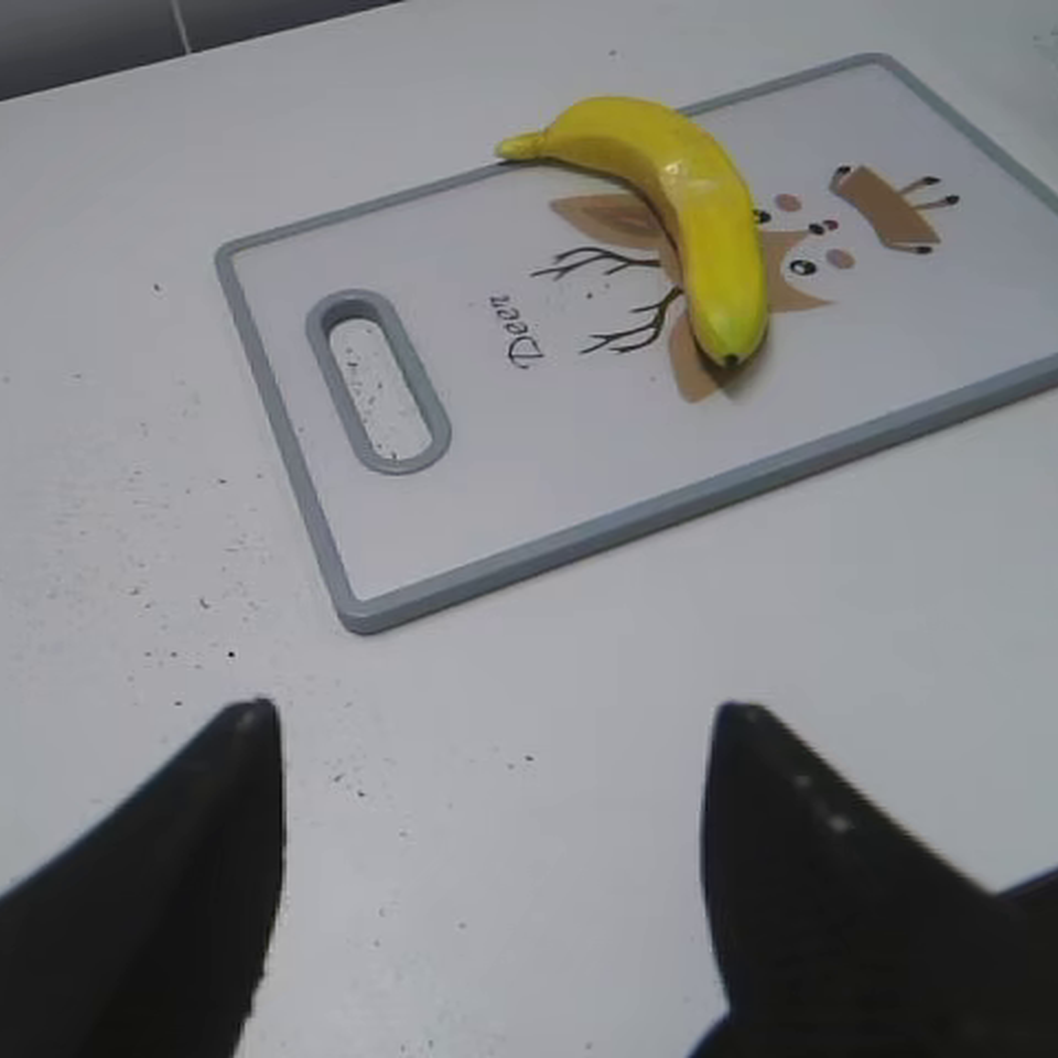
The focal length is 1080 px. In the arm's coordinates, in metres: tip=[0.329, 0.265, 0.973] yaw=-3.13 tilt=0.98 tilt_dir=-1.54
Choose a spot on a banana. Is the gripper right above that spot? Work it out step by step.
Banana: pixel (677, 186)
Going straight down, the gripper lands: below the image
Gap right in the image ~ 0.075 m
Gap up in the image ~ 0.329 m
Image right, in the arm's axes = (cos(yaw), sin(yaw)) = (cos(-3.13), sin(-3.13)) = (-1.000, -0.012)
Image up, in the arm's axes = (-sin(yaw), cos(yaw)) = (0.012, -1.000)
Move = gap right * image right + gap up * image up = 0.075 * (-1.000, -0.012) + 0.329 * (0.012, -1.000) = (-0.071, -0.330) m
New position = tip + move = (0.329, 0.265) + (-0.071, -0.330) = (0.258, -0.065) m
Distance to move = sqrt((-0.071)**2 + (-0.330)**2) = 0.338 m
Lined up (within 0.02 m)? 0.338 >= 0.02, so no
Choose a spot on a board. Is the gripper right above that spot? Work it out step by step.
Board: pixel (490, 472)
Going straight down, the gripper lands: below the image
Gap right in the image ~ -0.004 m
Gap up in the image ~ 0.206 m
Image right, in the arm's axes = (cos(yaw), sin(yaw)) = (cos(-3.13), sin(-3.13)) = (-1.000, -0.012)
Image up, in the arm's axes = (-sin(yaw), cos(yaw)) = (0.012, -1.000)
Move = gap right * image right + gap up * image up = -0.004 * (-1.000, -0.012) + 0.206 * (0.012, -1.000) = (0.006, -0.206) m
New position = tip + move = (0.329, 0.265) + (0.006, -0.206) = (0.335, 0.059) m
Distance to move = sqrt(0.006**2 + (-0.206)**2) = 0.206 m
Lined up (within 0.02 m)? 0.206 >= 0.02, so no
